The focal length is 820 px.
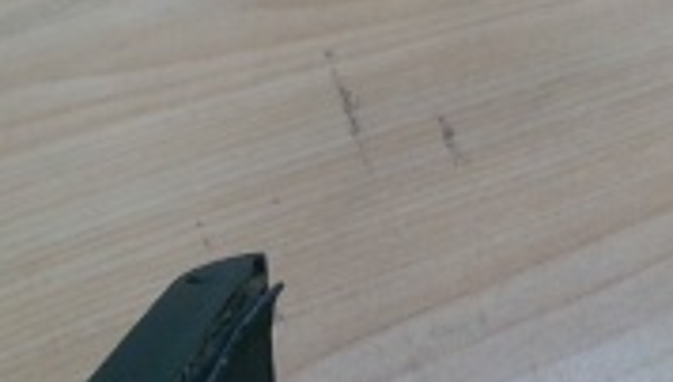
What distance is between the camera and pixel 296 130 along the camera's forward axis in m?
0.209

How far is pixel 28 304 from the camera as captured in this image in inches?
7.71

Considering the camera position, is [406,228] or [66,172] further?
[66,172]

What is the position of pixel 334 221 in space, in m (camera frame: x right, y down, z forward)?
(0.000, 0.007, 0.193)

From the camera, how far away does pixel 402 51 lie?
0.217 metres

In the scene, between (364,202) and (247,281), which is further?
(364,202)

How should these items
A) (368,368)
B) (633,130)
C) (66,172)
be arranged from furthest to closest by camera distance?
(66,172) > (633,130) > (368,368)

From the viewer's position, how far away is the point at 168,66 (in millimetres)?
228

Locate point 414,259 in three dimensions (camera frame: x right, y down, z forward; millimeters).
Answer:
(18, 15, 184)

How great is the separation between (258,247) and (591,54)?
96 mm

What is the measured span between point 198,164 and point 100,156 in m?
0.026

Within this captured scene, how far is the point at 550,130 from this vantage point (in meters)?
0.196

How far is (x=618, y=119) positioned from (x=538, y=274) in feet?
0.152

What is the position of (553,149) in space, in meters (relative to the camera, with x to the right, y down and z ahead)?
(0.052, -0.010, 0.193)

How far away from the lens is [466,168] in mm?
194

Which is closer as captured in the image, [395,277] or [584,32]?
[395,277]

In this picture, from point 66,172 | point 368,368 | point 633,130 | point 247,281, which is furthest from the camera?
point 66,172

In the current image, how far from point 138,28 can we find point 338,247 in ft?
0.306

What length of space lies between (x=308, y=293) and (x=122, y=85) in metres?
0.083

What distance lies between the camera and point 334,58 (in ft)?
0.721

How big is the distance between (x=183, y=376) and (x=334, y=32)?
0.531ft

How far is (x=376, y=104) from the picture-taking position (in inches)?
8.24

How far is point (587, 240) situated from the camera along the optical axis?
0.178 metres
